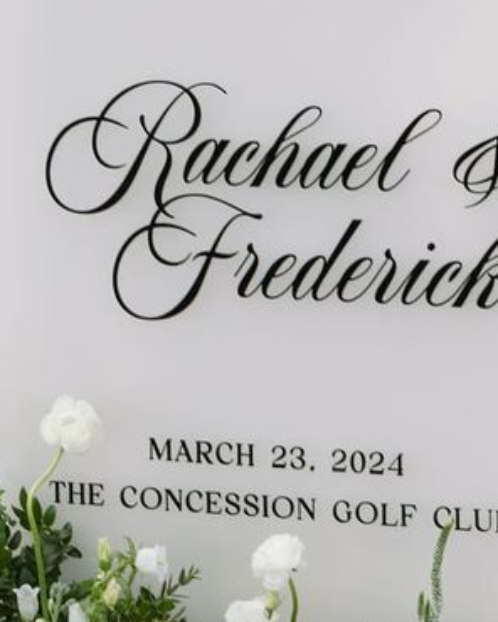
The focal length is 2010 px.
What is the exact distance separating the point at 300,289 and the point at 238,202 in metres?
0.18

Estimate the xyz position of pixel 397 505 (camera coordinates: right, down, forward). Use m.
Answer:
(0.25, 0.33, 3.39)

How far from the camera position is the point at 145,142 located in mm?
3432

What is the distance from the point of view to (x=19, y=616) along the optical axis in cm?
339

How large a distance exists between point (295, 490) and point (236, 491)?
107 mm

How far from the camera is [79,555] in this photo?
11.7 feet

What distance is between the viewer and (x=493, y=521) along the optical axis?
3328 millimetres

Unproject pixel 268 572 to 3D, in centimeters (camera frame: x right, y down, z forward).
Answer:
(3, 41, 317)

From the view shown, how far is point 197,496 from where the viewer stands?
352 cm

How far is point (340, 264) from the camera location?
3351mm

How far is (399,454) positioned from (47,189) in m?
0.76

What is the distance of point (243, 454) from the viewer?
348 centimetres

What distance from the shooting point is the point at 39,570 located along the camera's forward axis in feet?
10.8

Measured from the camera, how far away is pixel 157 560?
3364 mm

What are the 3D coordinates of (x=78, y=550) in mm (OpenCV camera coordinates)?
(-300, 421, 3573)

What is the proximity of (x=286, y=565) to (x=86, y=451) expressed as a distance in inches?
18.5

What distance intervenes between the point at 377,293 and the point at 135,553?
0.59m

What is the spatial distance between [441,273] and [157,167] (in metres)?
0.53
